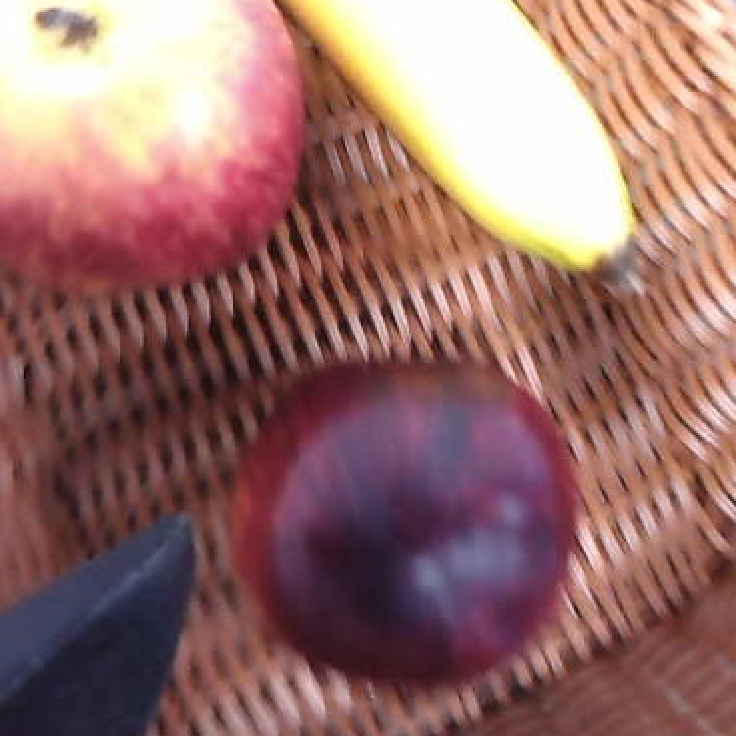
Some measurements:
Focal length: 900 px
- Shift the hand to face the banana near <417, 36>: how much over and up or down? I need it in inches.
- left by 0.6 inches and up by 2.3 inches
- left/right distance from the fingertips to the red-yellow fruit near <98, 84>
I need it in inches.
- left by 2.5 inches
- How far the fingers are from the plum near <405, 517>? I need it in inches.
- 1.0 inches
